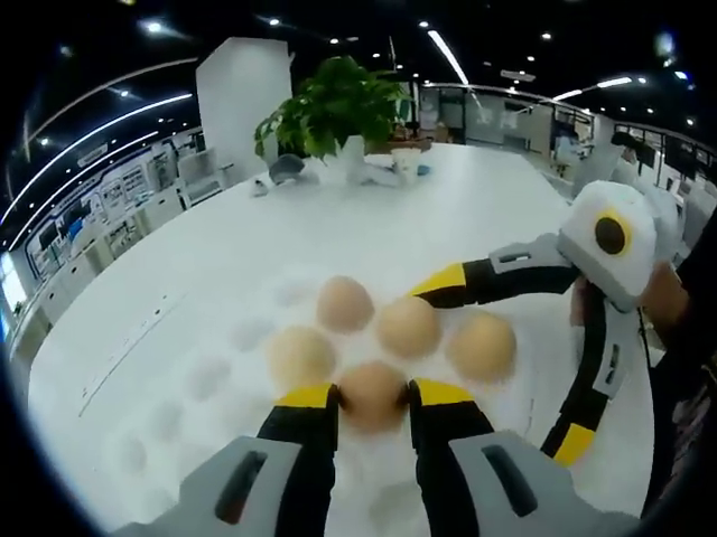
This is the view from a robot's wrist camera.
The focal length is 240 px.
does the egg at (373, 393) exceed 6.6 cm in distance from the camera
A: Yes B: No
A
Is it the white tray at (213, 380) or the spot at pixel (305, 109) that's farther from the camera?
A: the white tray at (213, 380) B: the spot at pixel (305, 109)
B
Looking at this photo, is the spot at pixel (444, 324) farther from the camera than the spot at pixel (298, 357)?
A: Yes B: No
A
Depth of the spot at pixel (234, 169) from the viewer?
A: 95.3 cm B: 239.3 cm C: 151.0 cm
B
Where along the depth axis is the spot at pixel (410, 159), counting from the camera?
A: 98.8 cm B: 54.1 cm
B
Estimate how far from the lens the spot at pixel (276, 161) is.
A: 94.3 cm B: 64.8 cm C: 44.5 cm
B
